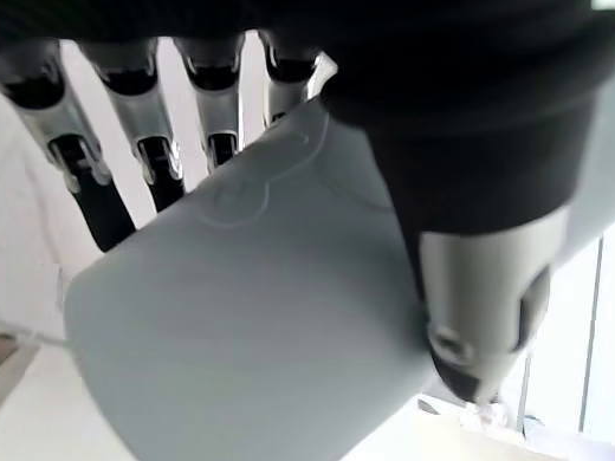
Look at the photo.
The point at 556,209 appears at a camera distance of 6.7 cm.
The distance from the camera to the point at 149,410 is 9.6 cm.
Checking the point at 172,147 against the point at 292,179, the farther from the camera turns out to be the point at 172,147.
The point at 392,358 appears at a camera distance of 10.6 cm.
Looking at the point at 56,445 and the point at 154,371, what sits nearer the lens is the point at 154,371.
